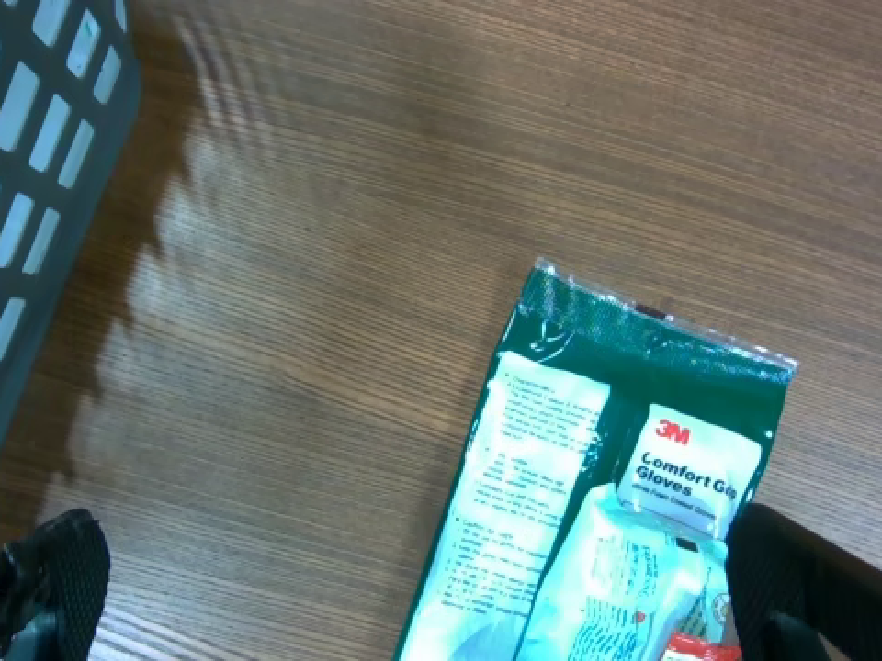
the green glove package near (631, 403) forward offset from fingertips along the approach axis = 160 mm
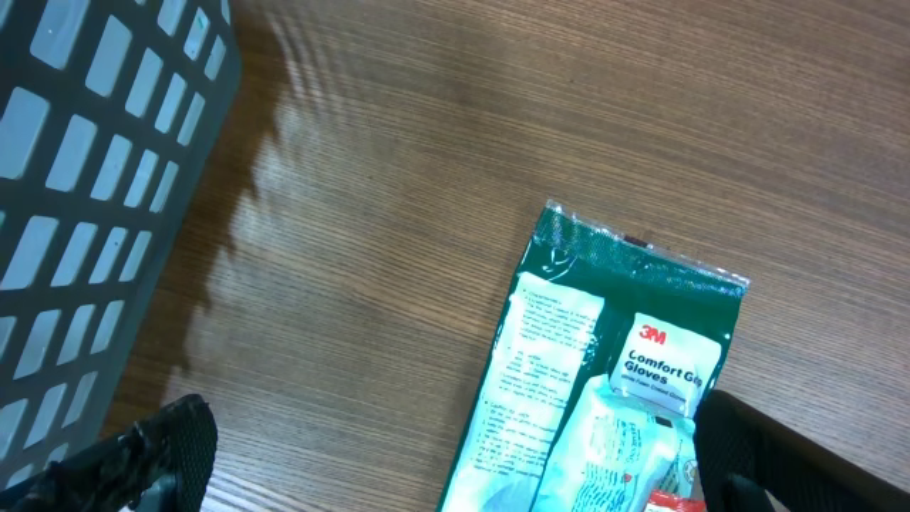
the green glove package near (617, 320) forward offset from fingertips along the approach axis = 158 mm
